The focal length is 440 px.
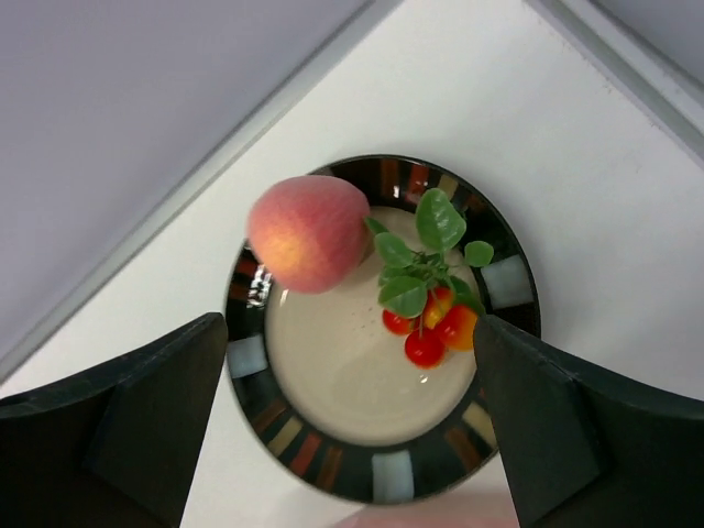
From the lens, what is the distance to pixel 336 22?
0.360 meters

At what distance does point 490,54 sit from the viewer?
0.969 ft

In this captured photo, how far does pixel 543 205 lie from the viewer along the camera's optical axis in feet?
0.867

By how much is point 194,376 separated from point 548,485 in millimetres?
92

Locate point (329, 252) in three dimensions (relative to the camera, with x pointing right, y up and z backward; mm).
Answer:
(-11, 6, -256)

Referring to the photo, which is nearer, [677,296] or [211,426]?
[677,296]

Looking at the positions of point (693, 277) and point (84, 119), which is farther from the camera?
point (84, 119)

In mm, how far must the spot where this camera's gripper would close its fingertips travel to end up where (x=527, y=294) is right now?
135

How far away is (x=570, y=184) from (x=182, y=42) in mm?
283

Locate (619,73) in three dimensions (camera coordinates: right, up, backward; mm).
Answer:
(166, 116, -262)

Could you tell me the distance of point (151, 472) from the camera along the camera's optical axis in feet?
0.313

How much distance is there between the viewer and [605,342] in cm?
23.9

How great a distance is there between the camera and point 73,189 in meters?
0.373

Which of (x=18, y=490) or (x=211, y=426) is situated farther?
(x=211, y=426)

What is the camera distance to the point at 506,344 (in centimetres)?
11.7

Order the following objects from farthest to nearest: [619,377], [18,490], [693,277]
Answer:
[693,277] → [619,377] → [18,490]

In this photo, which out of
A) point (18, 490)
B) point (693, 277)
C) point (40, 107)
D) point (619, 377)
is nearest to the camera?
point (18, 490)

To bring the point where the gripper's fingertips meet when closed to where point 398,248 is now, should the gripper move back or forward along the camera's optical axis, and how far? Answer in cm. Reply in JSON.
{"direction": "forward", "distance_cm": 10.7}

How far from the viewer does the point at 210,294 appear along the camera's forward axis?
377mm

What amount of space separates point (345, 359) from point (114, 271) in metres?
0.285

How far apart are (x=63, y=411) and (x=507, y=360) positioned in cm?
10.0

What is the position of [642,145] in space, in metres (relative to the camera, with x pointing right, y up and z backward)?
(0.169, 0.067, -0.245)

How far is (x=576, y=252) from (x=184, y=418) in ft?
0.754

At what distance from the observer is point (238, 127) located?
1.319 feet

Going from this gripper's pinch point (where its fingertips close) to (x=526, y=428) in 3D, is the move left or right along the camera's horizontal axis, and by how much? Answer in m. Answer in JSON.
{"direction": "right", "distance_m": 0.043}

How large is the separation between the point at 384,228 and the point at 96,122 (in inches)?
9.45

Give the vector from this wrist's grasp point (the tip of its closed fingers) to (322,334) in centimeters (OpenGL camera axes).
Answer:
(-1.8, -3.1, -16.3)
